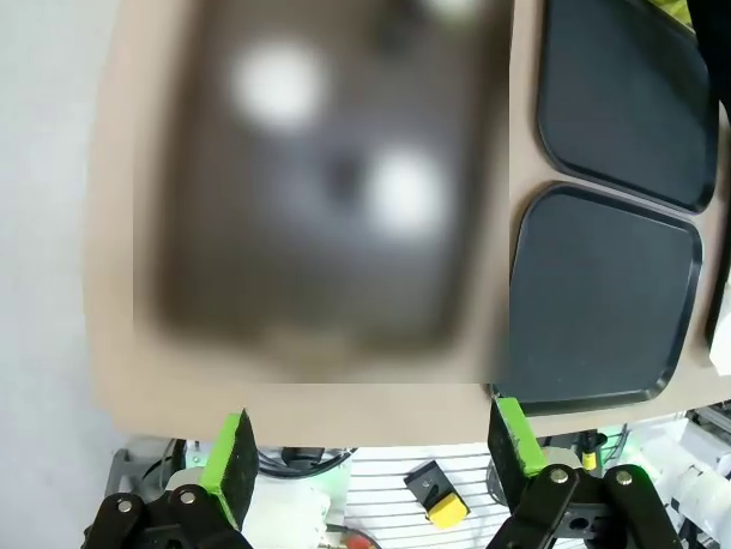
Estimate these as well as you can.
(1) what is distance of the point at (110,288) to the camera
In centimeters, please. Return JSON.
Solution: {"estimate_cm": 35.4}
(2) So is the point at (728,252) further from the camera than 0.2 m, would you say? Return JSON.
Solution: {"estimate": true}
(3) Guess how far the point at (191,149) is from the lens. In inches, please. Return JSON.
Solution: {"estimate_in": 13.5}
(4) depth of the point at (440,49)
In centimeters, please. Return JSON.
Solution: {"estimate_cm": 36.7}
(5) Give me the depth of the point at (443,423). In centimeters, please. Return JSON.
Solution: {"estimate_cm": 45.6}
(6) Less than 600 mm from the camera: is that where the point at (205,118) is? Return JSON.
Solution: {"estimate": true}
